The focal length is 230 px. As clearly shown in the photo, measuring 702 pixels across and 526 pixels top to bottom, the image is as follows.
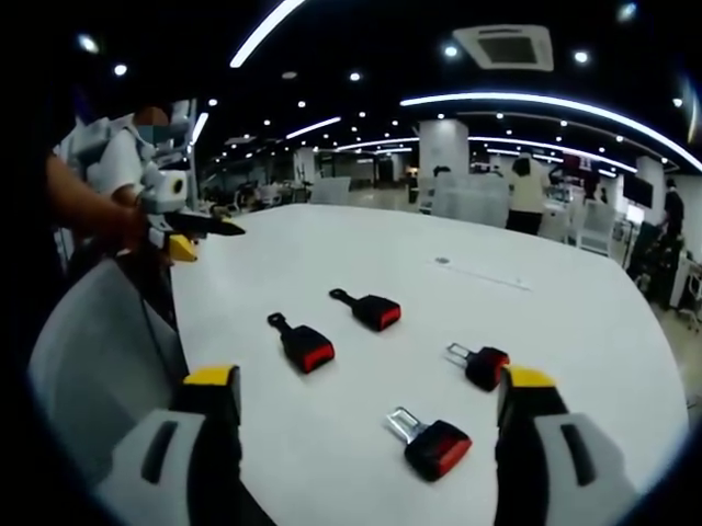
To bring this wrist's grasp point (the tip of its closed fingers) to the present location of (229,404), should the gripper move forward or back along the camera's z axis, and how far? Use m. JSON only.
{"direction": "back", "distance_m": 0.054}

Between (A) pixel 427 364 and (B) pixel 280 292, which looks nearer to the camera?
(A) pixel 427 364

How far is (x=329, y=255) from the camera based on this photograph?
2.183 feet

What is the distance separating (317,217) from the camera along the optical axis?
1.243 meters

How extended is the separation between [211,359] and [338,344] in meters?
0.200

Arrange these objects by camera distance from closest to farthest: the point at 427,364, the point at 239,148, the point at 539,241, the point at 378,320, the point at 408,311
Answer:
the point at 427,364 < the point at 378,320 < the point at 408,311 < the point at 539,241 < the point at 239,148

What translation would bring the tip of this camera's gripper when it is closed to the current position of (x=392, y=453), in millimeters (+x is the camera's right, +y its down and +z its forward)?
(27, 114, 39)

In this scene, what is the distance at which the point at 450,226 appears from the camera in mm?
976

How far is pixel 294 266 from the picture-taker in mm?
601

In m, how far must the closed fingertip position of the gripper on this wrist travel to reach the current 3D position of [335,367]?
0.170

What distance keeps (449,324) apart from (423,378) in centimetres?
12.3

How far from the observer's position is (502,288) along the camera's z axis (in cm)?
43.6

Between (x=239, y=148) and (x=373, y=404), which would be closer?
(x=373, y=404)

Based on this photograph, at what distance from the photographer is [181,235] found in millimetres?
236

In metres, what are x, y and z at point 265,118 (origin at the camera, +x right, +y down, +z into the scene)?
(-2.210, -3.528, 4.313)

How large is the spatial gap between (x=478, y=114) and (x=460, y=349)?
5934 mm

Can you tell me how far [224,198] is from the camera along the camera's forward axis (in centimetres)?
491.3

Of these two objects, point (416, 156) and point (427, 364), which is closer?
point (427, 364)

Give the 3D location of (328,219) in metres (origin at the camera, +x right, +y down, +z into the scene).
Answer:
(-0.158, -0.246, 1.158)

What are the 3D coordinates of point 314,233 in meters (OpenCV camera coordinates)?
(-0.182, -0.137, 0.914)

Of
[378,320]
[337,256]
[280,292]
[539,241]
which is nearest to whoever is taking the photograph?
[378,320]

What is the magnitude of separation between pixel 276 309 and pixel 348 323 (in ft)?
0.473

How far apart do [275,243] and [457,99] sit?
16.223ft

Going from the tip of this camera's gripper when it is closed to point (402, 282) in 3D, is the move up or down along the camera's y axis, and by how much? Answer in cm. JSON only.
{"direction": "up", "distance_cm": 3.1}

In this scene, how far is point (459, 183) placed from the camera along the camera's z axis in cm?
121.5

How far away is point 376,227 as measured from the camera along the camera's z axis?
0.964 m

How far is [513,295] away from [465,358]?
0.249m
